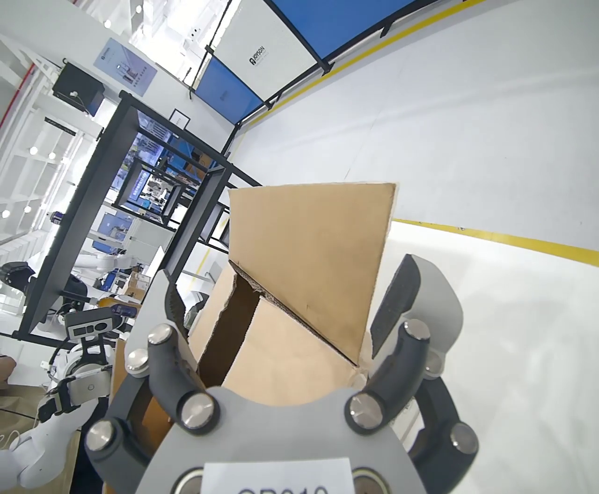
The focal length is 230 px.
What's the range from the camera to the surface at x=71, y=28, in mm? Approx. 2362mm
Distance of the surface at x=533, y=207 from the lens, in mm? Approx. 685mm
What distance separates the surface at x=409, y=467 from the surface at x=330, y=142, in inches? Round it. Approx. 77in
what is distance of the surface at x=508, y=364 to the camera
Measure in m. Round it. Approx. 0.20m
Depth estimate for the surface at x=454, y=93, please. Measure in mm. Approx. 1075mm
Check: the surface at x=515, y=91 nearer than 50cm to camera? No
